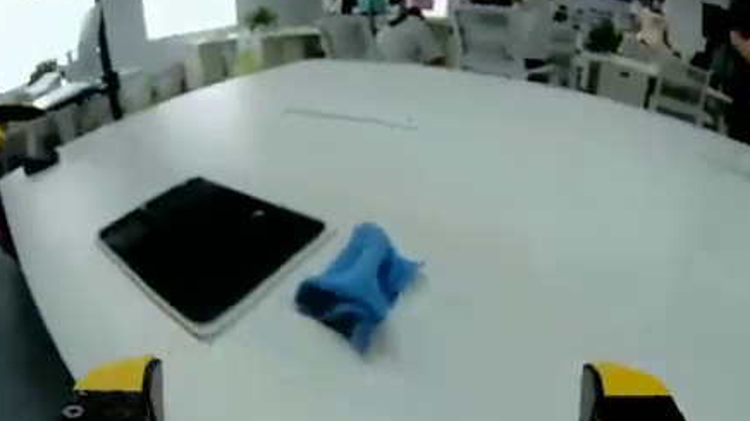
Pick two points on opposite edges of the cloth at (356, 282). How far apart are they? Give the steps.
Real size ≈ 8.0 cm
Opposite edges: (327, 326), (388, 238)
Size in the image = sqrt((388 - 327)^2 + (326 - 238)^2) = 107 px
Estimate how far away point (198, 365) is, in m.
0.212
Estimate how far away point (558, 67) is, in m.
1.888
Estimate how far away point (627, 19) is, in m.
3.424
